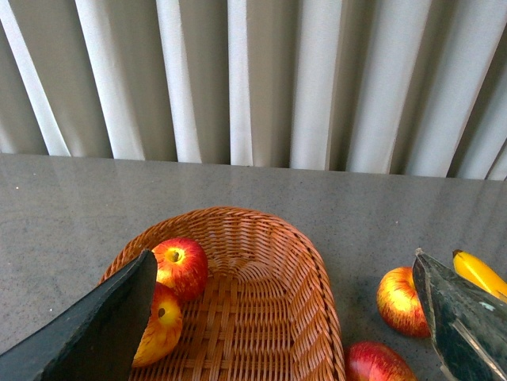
Test item: indicate whether the yellow banana is located left or right of the gripper.
1) left 2) right
2
What is the projected distance from the fingertips to the apple at (x=400, y=309) along the approach direction?
1) 20.2 centimeters 2) 14.4 centimeters
2
from the fingertips, is the wicker basket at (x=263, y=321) under 20 centimeters away
1) Yes 2) No
2
For alignment with the apple at (x=400, y=309), is a left correction of the hand required?
1) No 2) Yes
1
How far does the TCP still need to travel forward to reach the level of the yellow banana?
1) 42.7 centimeters 2) 21.9 centimeters
2
camera view, up or down, to get the fingers pointed at the yellow banana
1) down 2) up
1
